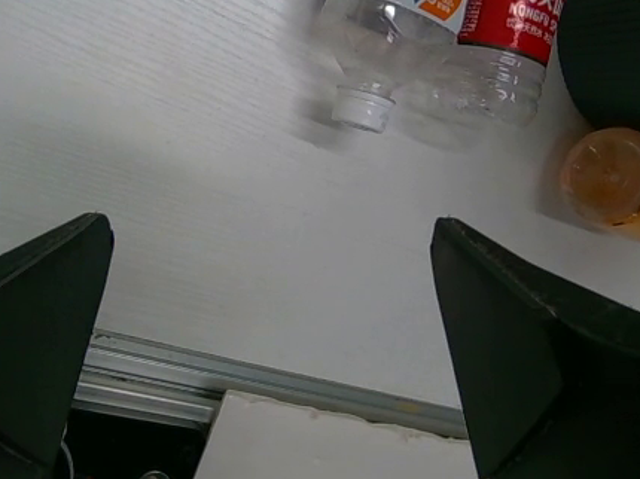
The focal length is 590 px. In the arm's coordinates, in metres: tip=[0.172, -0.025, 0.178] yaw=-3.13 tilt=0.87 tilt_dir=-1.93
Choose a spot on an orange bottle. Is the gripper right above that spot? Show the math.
Orange bottle: pixel (628, 186)
Spot straight below the gripper: (153, 166)
Offset right in the picture ≈ 0.271 m
Offset up in the picture ≈ -0.018 m
Picture right, in the arm's axes = (cos(yaw), sin(yaw)) = (cos(-3.13), sin(-3.13)) = (-1.000, -0.012)
Picture up, in the arm's axes = (-sin(yaw), cos(yaw)) = (0.012, -1.000)
Move = offset right × picture right + offset up × picture up = 0.271 × (-1.000, -0.012) + (-0.018) × (0.012, -1.000) = (-0.271, 0.015) m
New position = tip + move = (0.172, -0.025) + (-0.271, 0.015) = (-0.099, -0.010) m
Distance to move = √((-0.271)² + 0.015²) = 0.271 m
Lined up (within 0.02 m)? 0.271 ≥ 0.02, so no
